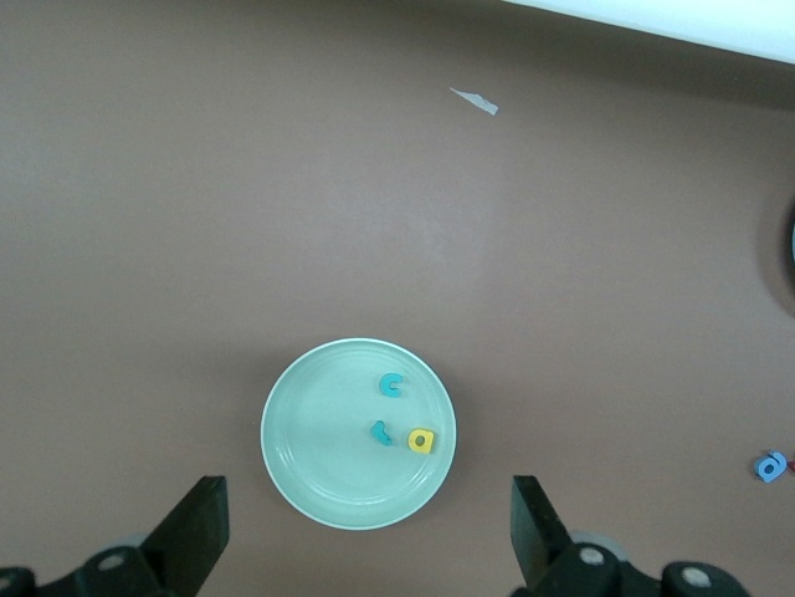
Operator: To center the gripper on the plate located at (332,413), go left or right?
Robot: left
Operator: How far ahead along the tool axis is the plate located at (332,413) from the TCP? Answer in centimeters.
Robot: about 33.8 centimeters
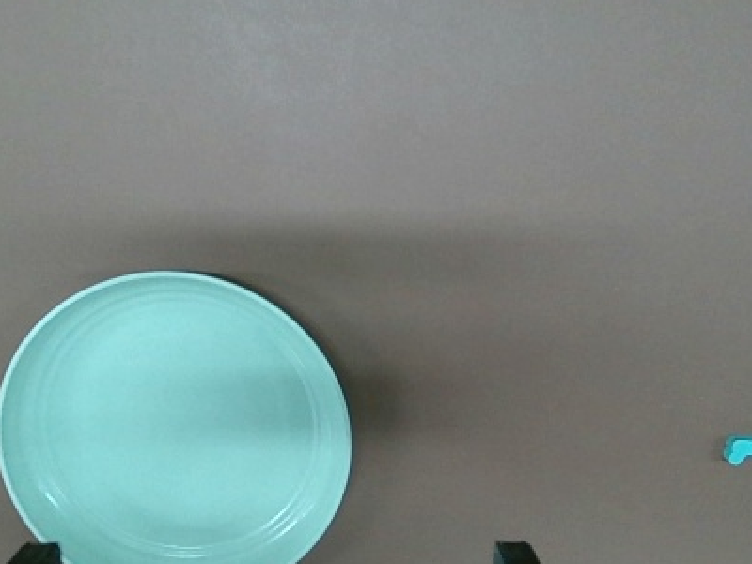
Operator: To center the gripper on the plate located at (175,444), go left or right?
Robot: left
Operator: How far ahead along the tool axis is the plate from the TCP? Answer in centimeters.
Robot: about 25.9 centimeters
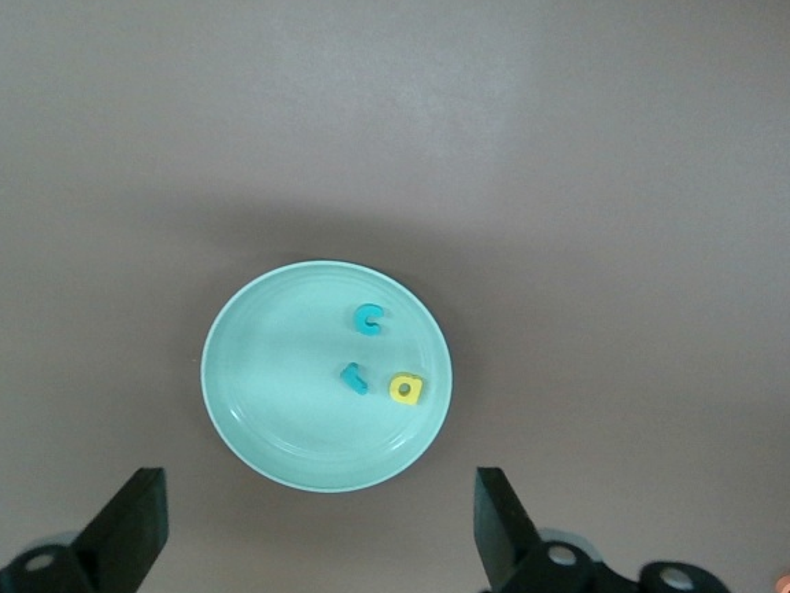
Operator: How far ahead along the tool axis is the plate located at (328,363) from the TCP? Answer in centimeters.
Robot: about 27.3 centimeters
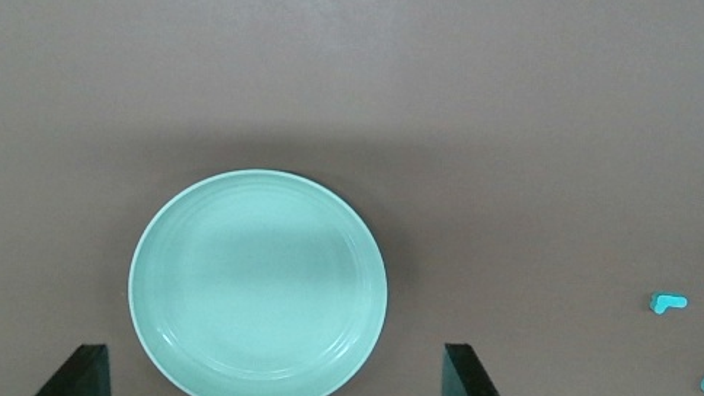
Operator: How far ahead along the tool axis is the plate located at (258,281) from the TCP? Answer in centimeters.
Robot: about 28.3 centimeters
